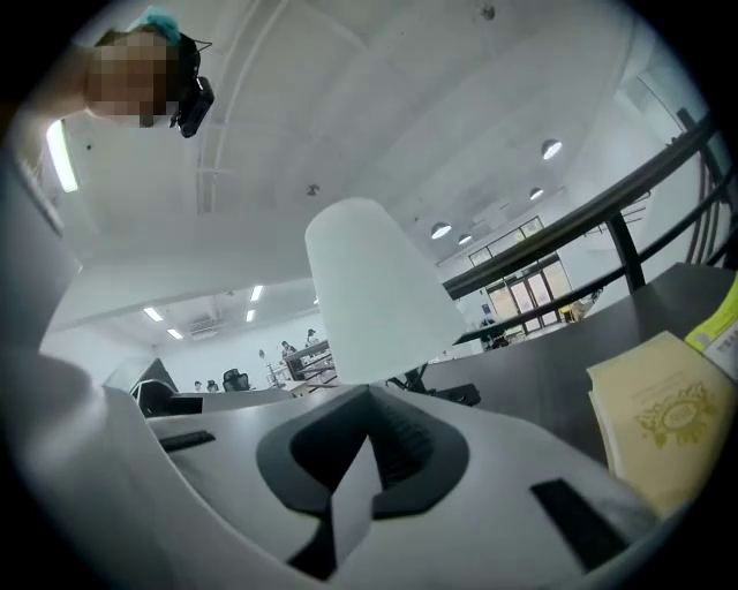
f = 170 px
distance from camera to the point at (364, 196)? (Unit: m) 3.30 m.
Identify whichever of the point at (367, 452) and the point at (241, 383) lies farther from the camera. The point at (241, 383).
Taking depth into account, what's the distance between the point at (367, 452) and the point at (364, 196)? (Unit: m) 3.82 m.
